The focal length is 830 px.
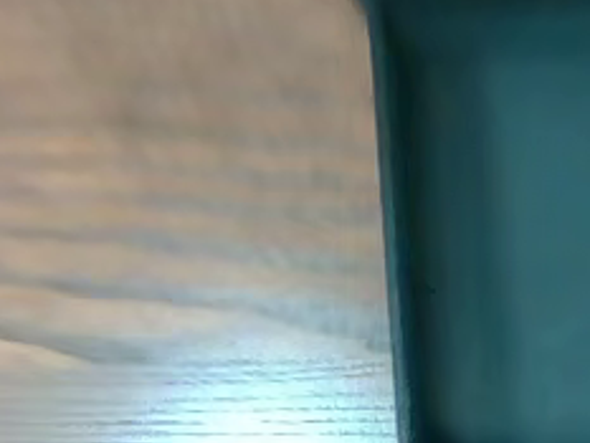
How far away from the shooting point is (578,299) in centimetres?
22.9

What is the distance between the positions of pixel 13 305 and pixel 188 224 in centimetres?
6.0

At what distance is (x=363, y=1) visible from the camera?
0.542ft

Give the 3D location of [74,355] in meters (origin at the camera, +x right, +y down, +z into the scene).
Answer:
(-0.065, 0.041, 0.259)

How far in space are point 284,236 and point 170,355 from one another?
5.0cm

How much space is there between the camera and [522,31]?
0.206m

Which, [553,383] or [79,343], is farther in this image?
[79,343]

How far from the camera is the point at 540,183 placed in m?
0.228

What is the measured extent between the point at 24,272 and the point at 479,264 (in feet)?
0.446

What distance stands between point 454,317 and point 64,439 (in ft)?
0.411

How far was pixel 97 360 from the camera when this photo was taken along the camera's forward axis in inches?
10.15

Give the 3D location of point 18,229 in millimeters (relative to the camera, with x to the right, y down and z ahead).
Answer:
(-80, 3, 259)

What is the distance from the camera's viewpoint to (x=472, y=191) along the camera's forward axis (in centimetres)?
23.2

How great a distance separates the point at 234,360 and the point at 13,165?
3.40 inches

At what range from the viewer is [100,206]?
0.254 m

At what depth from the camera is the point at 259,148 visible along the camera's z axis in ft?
0.800

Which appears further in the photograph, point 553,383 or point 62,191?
point 62,191

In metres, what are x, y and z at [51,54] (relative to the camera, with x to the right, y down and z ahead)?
(-0.069, -0.048, 0.254)

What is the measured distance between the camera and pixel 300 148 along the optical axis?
24.2cm

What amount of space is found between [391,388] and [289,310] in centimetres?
3.8
